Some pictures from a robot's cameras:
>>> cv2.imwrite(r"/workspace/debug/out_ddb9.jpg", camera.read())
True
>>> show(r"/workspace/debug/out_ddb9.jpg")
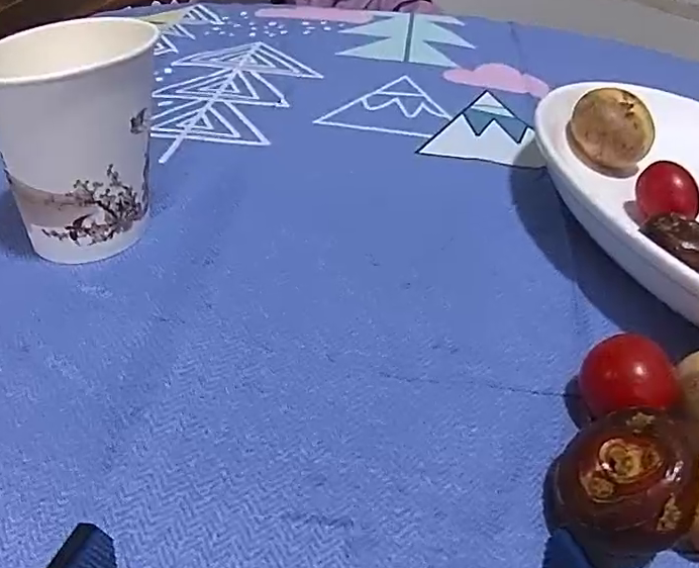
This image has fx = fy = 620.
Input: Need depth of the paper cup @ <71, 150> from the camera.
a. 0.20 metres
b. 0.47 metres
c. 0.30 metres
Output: a.
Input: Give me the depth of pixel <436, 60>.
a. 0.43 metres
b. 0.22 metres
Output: a.
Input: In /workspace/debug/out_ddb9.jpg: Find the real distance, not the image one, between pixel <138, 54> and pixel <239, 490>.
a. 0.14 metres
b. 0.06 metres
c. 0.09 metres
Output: a.
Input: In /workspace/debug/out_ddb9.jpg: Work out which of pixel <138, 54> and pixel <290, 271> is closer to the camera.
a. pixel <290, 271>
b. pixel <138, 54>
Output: b.
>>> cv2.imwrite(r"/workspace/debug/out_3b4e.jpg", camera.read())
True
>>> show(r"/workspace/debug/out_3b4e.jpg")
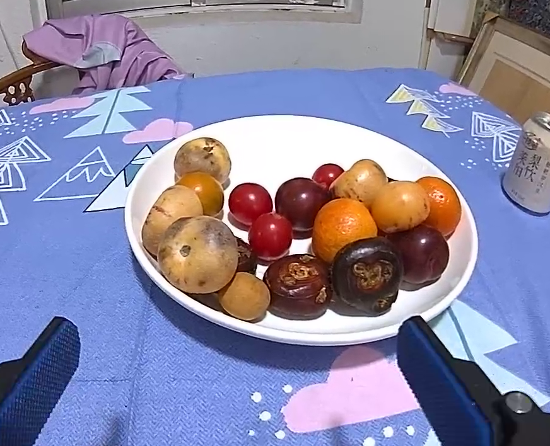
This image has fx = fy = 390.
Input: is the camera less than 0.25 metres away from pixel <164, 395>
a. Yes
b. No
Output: a.
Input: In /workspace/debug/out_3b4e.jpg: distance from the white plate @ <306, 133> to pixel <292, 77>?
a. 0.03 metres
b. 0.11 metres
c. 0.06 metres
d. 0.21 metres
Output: d.
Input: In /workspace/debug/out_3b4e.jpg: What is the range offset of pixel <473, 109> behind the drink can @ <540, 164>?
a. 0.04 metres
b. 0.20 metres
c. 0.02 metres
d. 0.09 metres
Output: b.
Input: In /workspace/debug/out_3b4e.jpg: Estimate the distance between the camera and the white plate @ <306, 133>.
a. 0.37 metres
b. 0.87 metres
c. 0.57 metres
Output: a.
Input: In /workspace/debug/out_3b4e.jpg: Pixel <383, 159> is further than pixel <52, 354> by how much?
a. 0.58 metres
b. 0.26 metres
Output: b.
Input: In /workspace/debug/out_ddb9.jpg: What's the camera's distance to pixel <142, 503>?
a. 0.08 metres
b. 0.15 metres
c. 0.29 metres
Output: b.
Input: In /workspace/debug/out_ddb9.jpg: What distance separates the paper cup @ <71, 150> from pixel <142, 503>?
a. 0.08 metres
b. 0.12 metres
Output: b.
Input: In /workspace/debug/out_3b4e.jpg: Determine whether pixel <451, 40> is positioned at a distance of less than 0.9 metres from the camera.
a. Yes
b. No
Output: b.
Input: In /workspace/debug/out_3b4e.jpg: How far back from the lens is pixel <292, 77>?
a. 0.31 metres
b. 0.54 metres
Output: b.
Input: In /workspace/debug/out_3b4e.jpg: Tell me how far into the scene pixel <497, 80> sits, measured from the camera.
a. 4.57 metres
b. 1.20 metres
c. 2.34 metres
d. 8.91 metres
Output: b.
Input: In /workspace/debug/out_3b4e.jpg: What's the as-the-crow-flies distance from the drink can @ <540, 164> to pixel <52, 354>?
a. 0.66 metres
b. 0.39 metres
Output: b.
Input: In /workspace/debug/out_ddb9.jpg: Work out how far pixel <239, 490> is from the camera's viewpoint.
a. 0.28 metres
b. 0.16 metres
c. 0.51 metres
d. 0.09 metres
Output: b.
